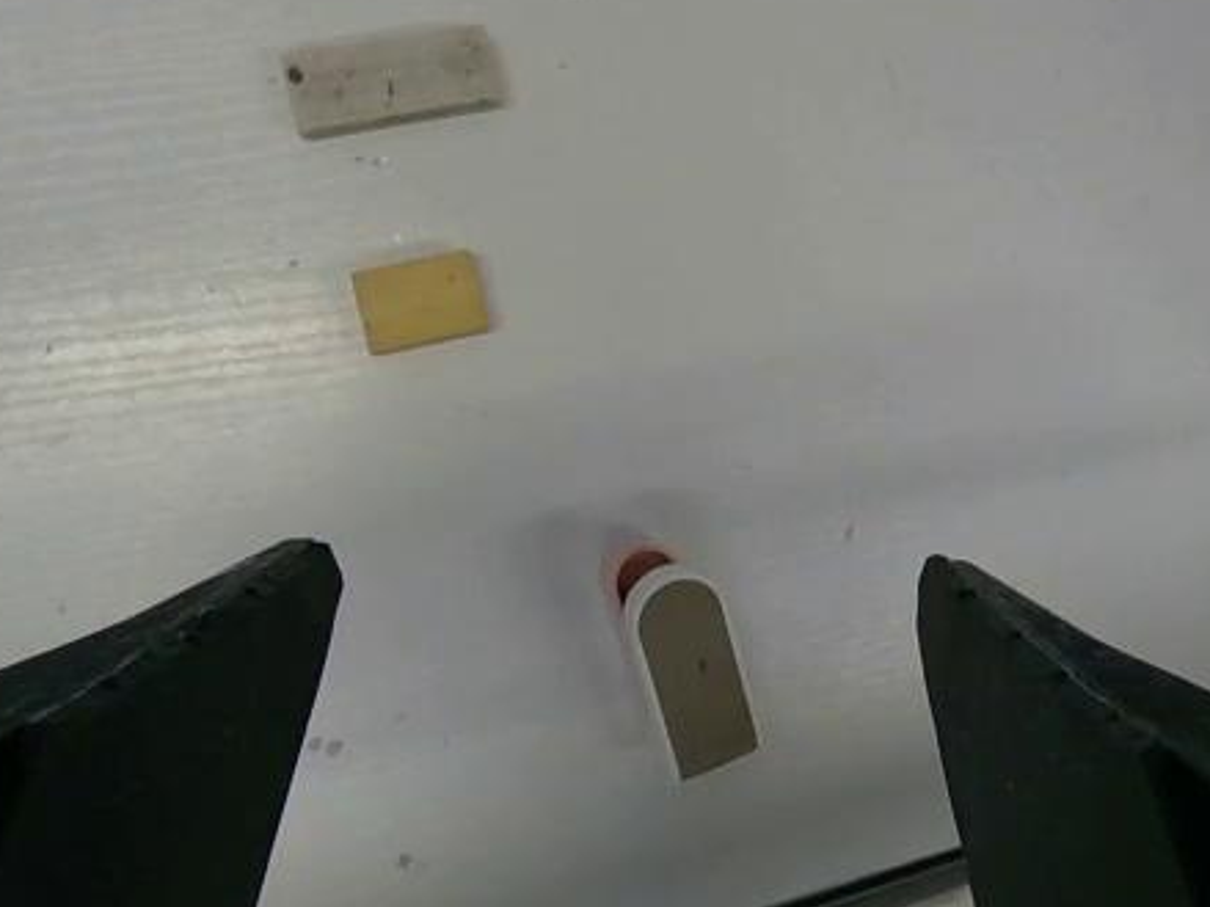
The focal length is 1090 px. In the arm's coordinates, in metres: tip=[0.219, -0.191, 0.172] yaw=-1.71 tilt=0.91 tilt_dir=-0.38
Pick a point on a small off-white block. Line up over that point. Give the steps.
Small off-white block: pixel (367, 84)
Going straight down, the gripper lands at: (479, 508)
Error right in the image ≈ -0.031 m
Error up in the image ≈ 0.113 m
Image right, in the arm's axes = (cos(yaw), sin(yaw)) = (cos(-1.71), sin(-1.71)) = (-0.139, -0.990)
Image up, in the arm's axes = (-sin(yaw), cos(yaw)) = (0.990, -0.139)
Move = error right · image right + error up · image up = -0.031 · (-0.139, -0.990) + 0.113 · (0.990, -0.139) = (0.116, 0.015) m
Target = tip + move = (0.219, -0.191) + (0.116, 0.015) = (0.335, -0.176) m
Length of the move = √(0.116² + 0.015²) = 0.117 m
Lined up to begin with (within 0.02 m)? 0.117 ≥ 0.02, so no
